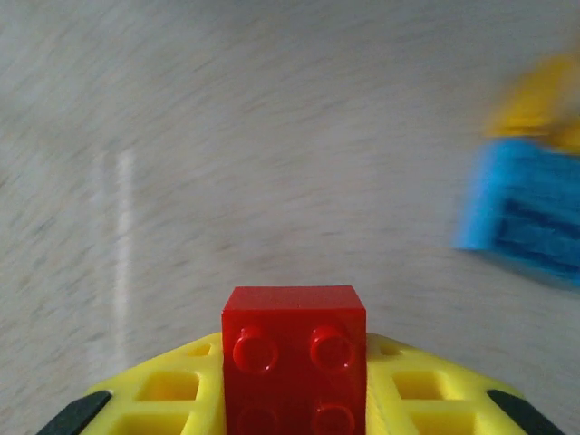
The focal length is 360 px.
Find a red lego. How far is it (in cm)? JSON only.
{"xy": [294, 340], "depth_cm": 7.2}
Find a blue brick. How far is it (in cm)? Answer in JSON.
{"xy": [522, 217], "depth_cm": 17.5}
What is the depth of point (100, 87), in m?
0.194
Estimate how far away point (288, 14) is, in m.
0.206
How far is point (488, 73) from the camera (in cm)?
20.8
